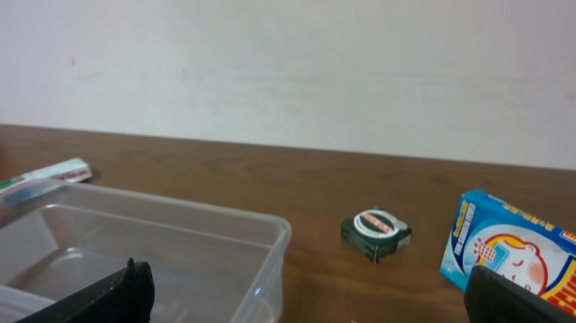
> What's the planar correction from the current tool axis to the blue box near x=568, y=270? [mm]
right 197, then down 96
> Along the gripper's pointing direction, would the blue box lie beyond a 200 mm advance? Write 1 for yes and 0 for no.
0
